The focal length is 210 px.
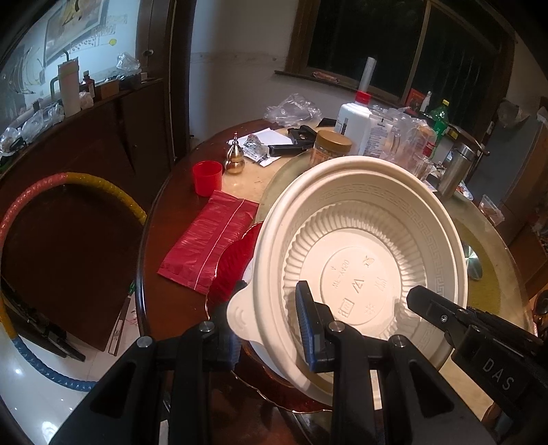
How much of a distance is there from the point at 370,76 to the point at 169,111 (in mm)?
1398

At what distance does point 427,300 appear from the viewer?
0.336 ft

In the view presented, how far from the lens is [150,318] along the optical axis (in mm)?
200

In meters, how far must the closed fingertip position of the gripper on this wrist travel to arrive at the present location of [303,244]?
0.034

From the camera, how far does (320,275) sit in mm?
131

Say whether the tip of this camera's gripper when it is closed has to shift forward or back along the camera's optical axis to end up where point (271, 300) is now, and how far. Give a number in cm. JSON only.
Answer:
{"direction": "back", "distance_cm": 5.0}

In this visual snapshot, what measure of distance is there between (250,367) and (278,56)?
5.364 feet

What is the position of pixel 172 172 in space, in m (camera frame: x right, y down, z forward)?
(-0.205, -0.123, 0.389)

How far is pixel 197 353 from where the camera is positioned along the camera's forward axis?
61mm

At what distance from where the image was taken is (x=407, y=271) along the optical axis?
138mm

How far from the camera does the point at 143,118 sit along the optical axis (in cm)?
89.4

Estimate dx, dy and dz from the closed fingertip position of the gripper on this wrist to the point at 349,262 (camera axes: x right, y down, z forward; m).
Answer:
(0.054, -0.014, 0.007)

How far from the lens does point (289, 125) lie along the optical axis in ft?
1.984

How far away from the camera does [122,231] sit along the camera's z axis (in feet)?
2.734

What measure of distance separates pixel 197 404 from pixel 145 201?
1.291 m

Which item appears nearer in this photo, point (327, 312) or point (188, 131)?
point (327, 312)

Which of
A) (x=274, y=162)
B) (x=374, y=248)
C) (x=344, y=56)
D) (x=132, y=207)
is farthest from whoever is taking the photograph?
(x=344, y=56)

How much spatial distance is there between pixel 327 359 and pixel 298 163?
448mm

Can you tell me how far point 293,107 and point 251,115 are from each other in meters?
1.059

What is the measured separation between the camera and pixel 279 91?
1286 millimetres

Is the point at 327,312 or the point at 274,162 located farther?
the point at 274,162

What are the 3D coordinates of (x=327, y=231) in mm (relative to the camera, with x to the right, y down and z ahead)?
(38, 0, 140)

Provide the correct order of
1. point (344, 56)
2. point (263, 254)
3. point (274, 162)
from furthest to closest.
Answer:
1. point (344, 56)
2. point (274, 162)
3. point (263, 254)

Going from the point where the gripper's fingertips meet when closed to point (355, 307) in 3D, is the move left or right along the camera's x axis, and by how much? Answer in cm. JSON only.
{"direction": "right", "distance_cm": 5.6}

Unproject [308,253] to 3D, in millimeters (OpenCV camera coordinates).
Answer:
(24, 14, 135)

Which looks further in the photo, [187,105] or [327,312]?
[187,105]

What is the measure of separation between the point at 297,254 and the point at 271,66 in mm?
1565
